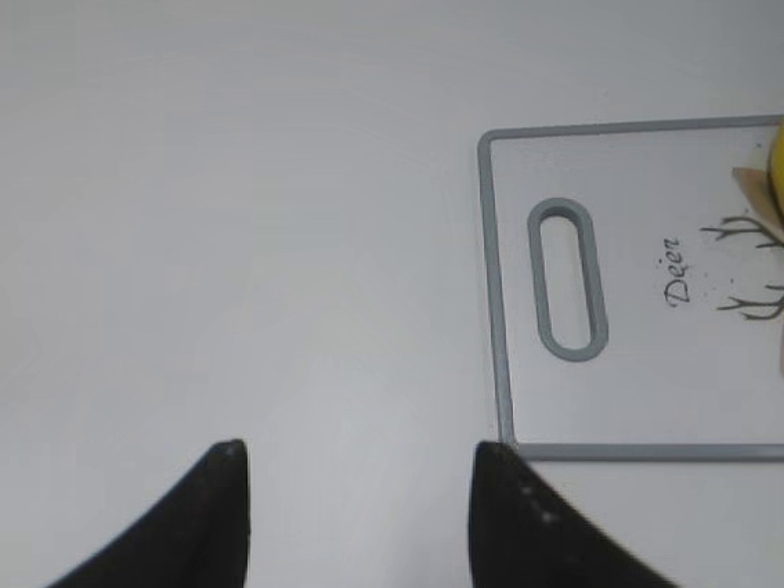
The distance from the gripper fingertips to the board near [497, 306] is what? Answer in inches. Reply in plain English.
approx 12.5 in
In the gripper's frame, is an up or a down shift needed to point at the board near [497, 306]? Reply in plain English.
Shift down.
